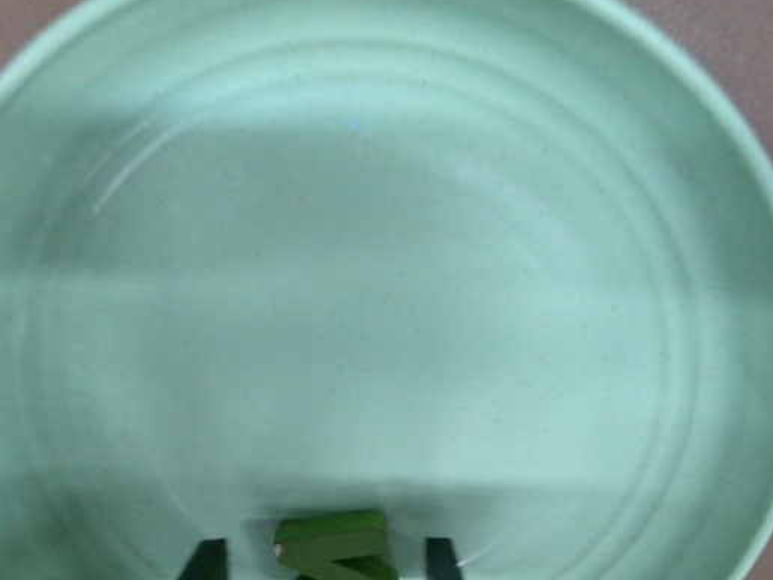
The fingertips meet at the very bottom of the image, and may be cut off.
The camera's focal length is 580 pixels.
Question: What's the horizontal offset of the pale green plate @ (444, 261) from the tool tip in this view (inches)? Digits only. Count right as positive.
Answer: 1

